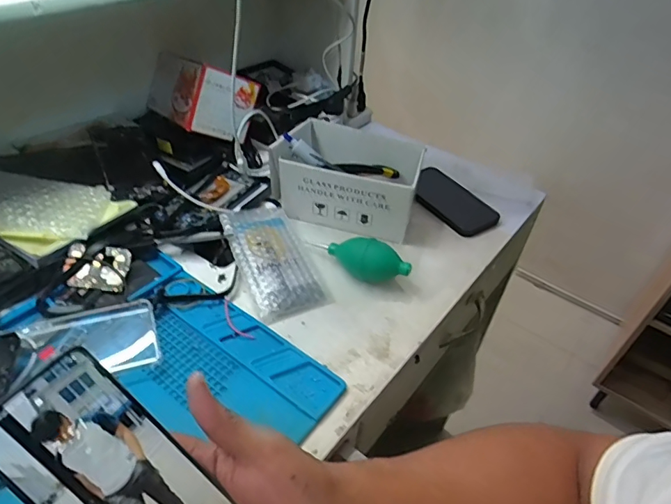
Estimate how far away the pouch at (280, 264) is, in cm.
58.2
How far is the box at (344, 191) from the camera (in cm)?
65.3
